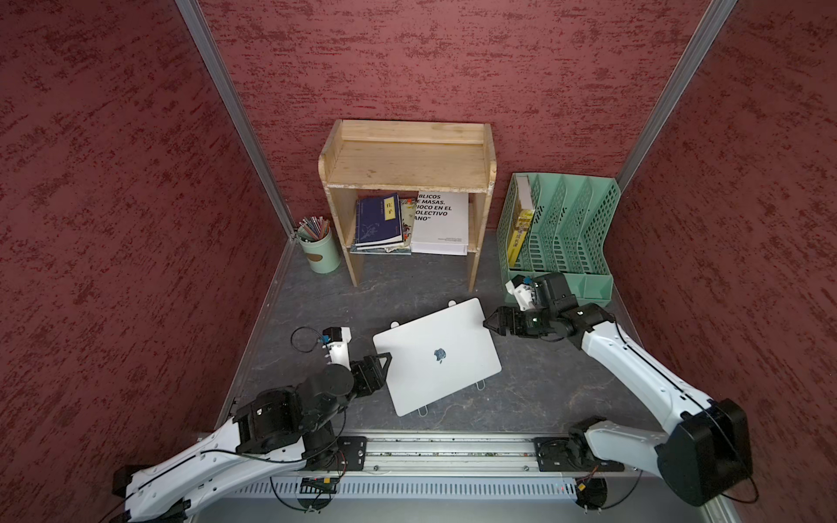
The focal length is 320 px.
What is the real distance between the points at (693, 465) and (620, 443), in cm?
17.2
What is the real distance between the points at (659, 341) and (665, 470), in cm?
58.6
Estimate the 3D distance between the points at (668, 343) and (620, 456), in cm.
46.9
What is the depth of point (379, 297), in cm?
104.3
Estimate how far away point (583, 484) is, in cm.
72.2
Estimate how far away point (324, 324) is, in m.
0.982
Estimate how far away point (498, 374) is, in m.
0.870
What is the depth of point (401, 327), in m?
0.815
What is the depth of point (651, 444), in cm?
50.0
